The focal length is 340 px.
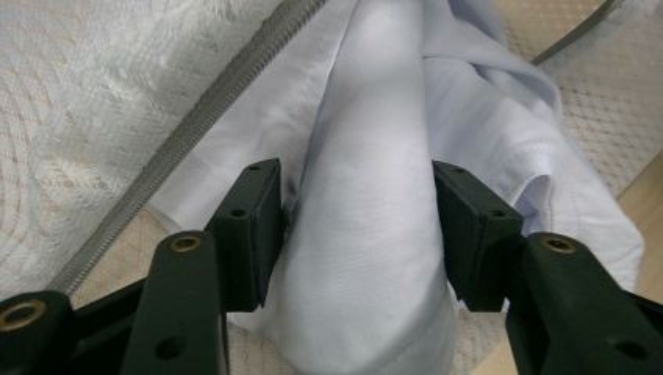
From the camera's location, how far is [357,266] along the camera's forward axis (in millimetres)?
67

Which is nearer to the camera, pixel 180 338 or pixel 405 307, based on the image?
pixel 180 338

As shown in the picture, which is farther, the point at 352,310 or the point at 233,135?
the point at 233,135

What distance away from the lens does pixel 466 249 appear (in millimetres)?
71

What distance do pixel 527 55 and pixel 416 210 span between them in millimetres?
198

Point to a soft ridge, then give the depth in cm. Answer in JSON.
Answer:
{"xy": [368, 211], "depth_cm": 6.9}

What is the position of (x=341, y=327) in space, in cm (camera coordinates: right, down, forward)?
(0.2, 2.7, 6.6)

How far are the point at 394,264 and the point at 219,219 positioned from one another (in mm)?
36

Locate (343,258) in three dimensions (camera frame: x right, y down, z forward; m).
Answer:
(0.002, 0.014, 0.068)

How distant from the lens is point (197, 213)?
12.7cm

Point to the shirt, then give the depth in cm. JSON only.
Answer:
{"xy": [368, 235], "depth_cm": 6.8}

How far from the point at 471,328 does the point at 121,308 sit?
11.5 cm

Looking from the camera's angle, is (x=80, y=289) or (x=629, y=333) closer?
(x=629, y=333)

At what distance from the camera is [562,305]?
0.05 meters

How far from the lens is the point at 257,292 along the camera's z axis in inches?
2.74

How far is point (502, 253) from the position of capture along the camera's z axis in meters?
0.07

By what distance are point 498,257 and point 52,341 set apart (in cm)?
7.6

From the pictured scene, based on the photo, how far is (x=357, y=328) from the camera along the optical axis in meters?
0.07

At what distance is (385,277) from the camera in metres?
0.07

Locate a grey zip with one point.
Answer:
(194, 130)
